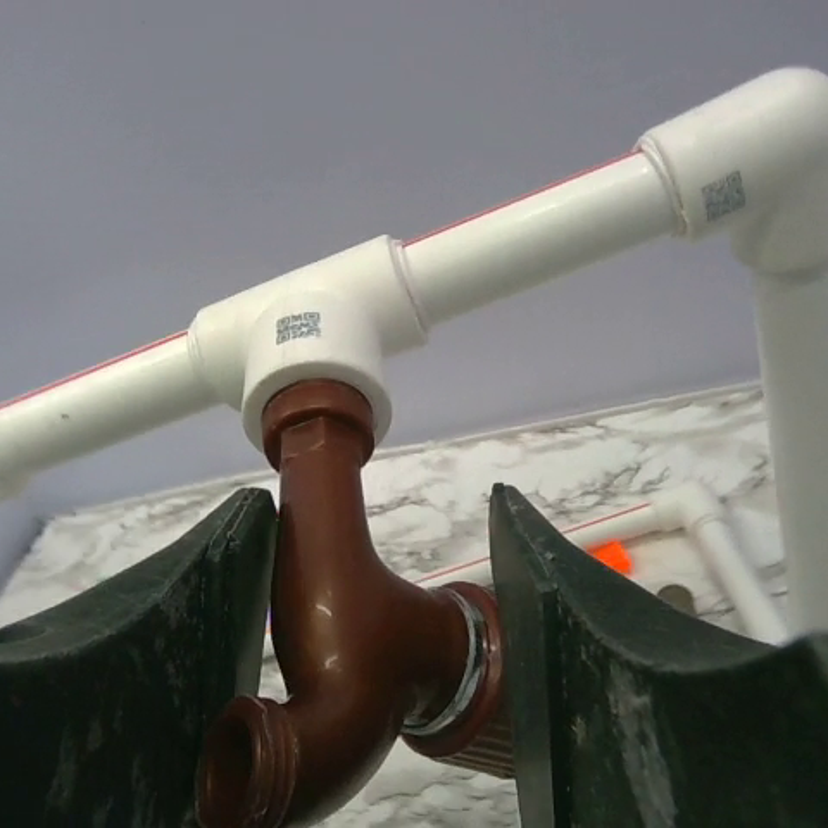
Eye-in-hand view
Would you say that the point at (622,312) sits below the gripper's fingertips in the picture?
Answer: no
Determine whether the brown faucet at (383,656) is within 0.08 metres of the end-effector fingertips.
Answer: yes
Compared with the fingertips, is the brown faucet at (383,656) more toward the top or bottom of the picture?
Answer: bottom
